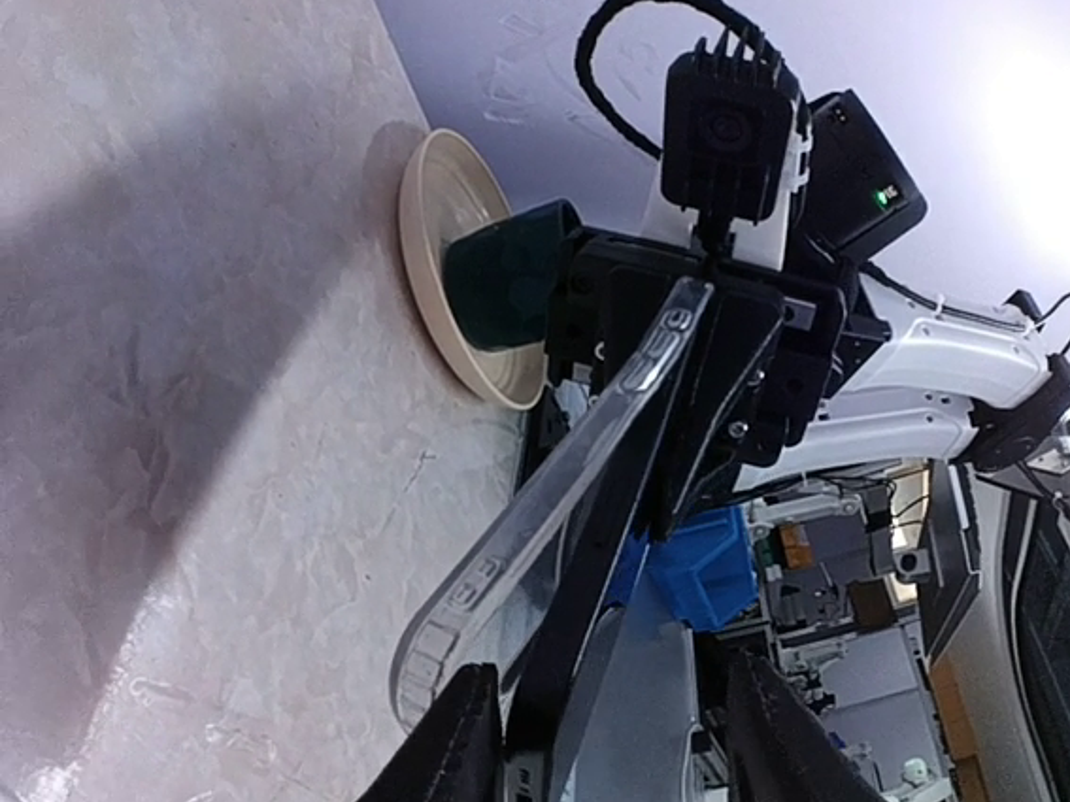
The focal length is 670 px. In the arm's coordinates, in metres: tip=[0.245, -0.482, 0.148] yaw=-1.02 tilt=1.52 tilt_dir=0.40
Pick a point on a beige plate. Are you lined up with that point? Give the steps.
Beige plate: at (450, 197)
Where the gripper would land if lowered straight down: (109, 715)
Gap right in the picture ≈ 0.030 m
Gap up in the picture ≈ 0.397 m
Picture right, in the arm's axes = (cos(yaw), sin(yaw)) = (cos(-1.02), sin(-1.02)) = (0.523, -0.852)
Picture up, in the arm's axes = (-sin(yaw), cos(yaw)) = (0.852, 0.523)
Move = gap right · picture right + gap up · picture up = 0.030 · (0.523, -0.852) + 0.397 · (0.852, 0.523) = (0.354, 0.182) m
New position = tip + move = (0.245, -0.482) + (0.354, 0.182) = (0.599, -0.300) m
Distance to move = √(0.354² + 0.182²) = 0.398 m
Lined up (within 0.02 m)? 0.398 ≥ 0.02, so no
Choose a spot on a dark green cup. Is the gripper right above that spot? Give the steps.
Dark green cup: at (501, 272)
Where the gripper would land if lowered straight down: (109, 715)
Gap right in the picture ≈ 0.069 m
Gap up in the picture ≈ 0.322 m
Picture right, in the arm's axes = (cos(yaw), sin(yaw)) = (cos(-1.02), sin(-1.02)) = (0.523, -0.852)
Picture up, in the arm's axes = (-sin(yaw), cos(yaw)) = (0.852, 0.523)
Move = gap right · picture right + gap up · picture up = 0.069 · (0.523, -0.852) + 0.322 · (0.852, 0.523) = (0.310, 0.110) m
New position = tip + move = (0.245, -0.482) + (0.310, 0.110) = (0.555, -0.372) m
Distance to move = √(0.310² + 0.110²) = 0.329 m
Lined up (within 0.02 m)? 0.329 ≥ 0.02, so no
